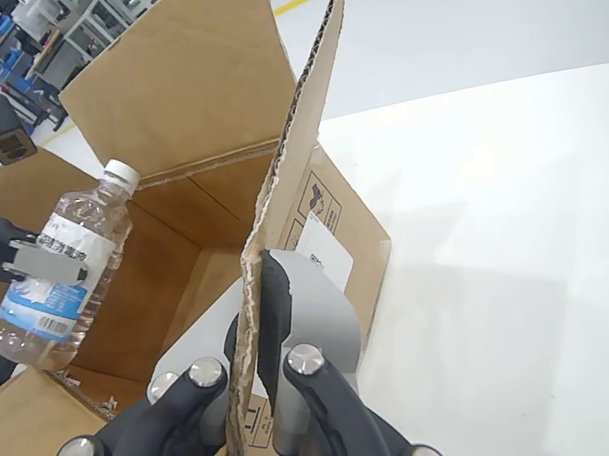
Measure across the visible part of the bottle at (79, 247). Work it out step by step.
True size ≈ 18.1 cm
Endpoints: (21, 363), (122, 163)
Size in pixels = √((122 − 21)² + (363 − 163)²) = 224 px
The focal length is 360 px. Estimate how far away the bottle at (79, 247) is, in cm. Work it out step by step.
Depth = focal length × true size / size in pixels = 360 × 18.1 / 224 = 29.1 cm
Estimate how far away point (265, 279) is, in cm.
11.5
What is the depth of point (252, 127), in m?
0.249
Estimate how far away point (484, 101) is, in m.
0.357
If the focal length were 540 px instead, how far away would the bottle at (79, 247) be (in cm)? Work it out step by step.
Depth = focal length × true size / size in pixels = 540 × 18.1 / 224 = 43.6 cm
